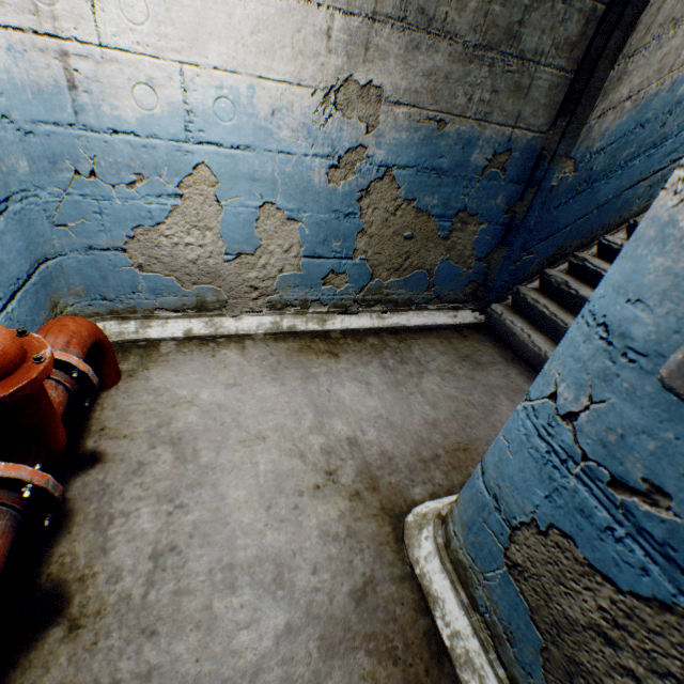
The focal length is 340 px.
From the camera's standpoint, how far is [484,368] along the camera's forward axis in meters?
2.79

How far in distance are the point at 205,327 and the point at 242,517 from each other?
1.41 m

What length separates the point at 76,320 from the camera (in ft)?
5.37

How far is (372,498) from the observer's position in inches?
68.0

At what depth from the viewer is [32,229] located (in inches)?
69.1

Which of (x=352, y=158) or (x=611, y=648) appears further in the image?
(x=352, y=158)

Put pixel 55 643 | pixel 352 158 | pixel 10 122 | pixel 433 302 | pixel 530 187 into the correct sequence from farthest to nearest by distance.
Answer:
pixel 433 302
pixel 530 187
pixel 352 158
pixel 10 122
pixel 55 643

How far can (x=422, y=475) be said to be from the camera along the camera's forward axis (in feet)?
6.18

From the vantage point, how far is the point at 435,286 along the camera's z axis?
9.86 feet

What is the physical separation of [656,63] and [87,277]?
13.3ft

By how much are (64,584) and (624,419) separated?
187cm

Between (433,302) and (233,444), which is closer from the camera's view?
(233,444)

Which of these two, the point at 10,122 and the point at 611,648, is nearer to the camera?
the point at 611,648

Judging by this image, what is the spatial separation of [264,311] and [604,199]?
121 inches

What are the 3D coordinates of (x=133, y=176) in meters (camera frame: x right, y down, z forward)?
(-1.14, -0.90, 1.87)

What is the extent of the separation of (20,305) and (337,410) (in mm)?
1705

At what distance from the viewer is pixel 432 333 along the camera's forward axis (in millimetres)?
3082

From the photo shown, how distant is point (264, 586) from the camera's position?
53.4 inches

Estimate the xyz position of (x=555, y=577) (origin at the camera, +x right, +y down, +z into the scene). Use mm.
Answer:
(580, 641, 930)

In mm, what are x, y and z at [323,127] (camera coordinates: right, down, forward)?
(-109, -1253, 2000)

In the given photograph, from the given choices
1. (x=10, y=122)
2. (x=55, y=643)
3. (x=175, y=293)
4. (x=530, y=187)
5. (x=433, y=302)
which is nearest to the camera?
(x=55, y=643)

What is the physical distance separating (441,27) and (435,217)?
107cm

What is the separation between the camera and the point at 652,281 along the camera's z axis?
0.69 metres
